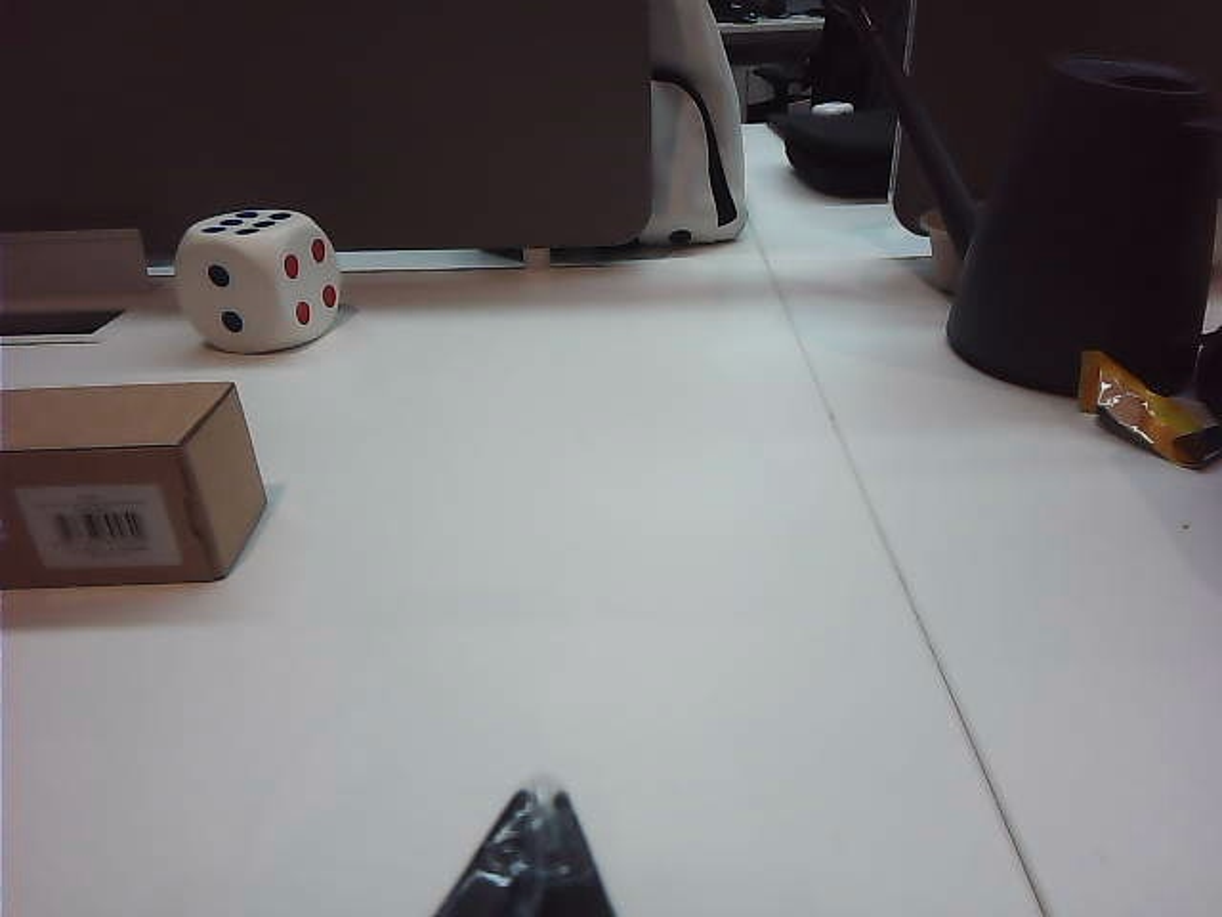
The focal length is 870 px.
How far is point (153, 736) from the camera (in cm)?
30.2
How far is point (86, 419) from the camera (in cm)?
37.1
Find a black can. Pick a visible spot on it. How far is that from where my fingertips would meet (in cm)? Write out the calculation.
Where the fingertips would meet: pixel (540, 794), depth ≈ 9.6 cm
Black can: pixel (1089, 211), depth ≈ 47.6 cm
Forward = object depth − fingertip depth = 47.6 − 9.6 = 38.0 cm
Right of the fingertips ≈ 26.4 cm
Down from the fingertips ≈ -17.0 cm
Straight-line distance = √(forward² + right² + down²) = √(38.0² + 26.4² + (-17.0)²) = 49.3 cm
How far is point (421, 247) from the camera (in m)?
0.747
